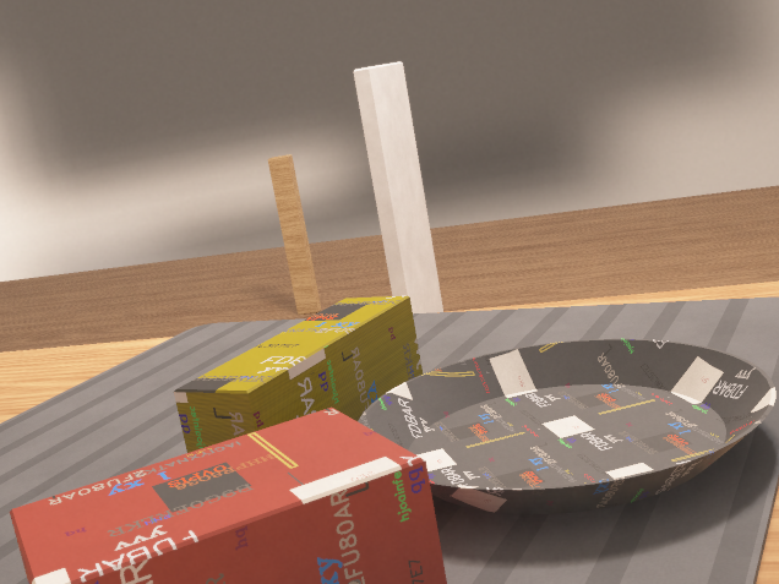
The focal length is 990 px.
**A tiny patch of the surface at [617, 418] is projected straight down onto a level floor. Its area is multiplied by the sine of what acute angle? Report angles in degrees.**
90

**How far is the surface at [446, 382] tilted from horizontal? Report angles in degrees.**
43

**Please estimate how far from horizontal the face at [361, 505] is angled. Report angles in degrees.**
90

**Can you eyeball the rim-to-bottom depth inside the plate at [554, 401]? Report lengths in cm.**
1.4

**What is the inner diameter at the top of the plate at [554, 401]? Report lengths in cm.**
13.8

